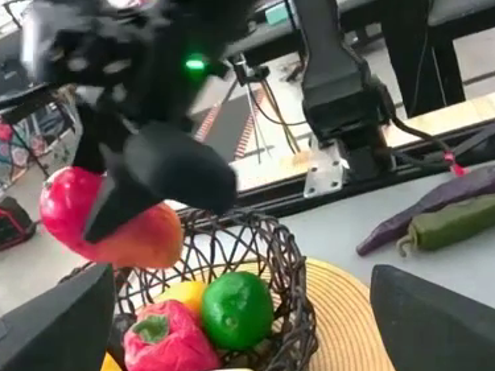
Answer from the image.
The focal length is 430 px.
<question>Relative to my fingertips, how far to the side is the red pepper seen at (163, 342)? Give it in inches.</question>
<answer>Best guess: 1.8 inches to the left.</answer>
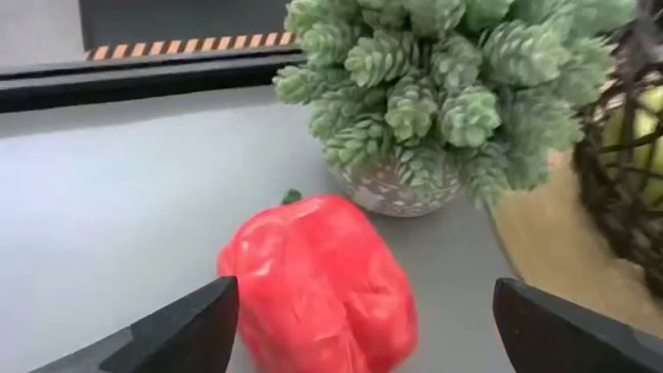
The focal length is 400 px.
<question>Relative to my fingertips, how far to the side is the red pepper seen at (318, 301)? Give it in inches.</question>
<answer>Best guess: 0.6 inches to the left.</answer>
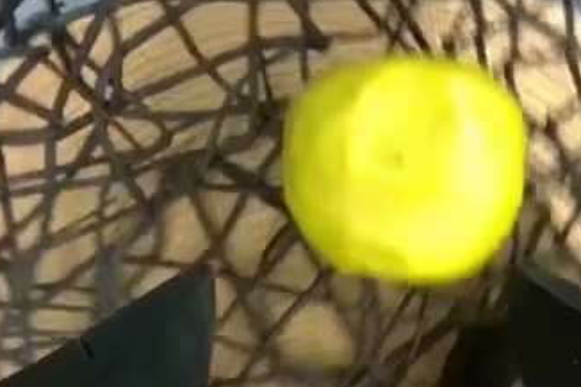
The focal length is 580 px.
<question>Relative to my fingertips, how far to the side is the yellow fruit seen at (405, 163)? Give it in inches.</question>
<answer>Best guess: 0.5 inches to the right.</answer>
